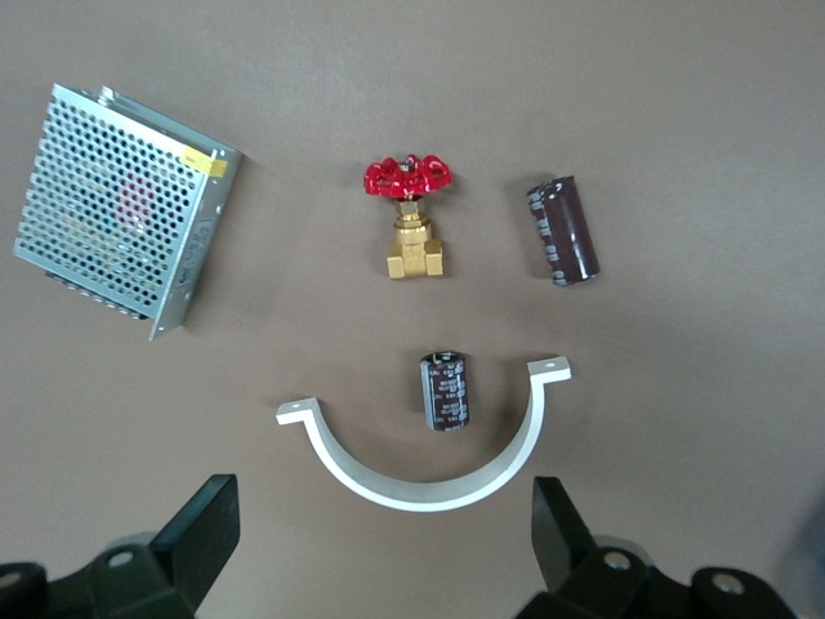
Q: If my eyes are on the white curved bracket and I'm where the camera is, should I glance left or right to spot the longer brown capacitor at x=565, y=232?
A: right
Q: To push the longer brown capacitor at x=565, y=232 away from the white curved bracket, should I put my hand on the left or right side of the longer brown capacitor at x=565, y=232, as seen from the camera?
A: left
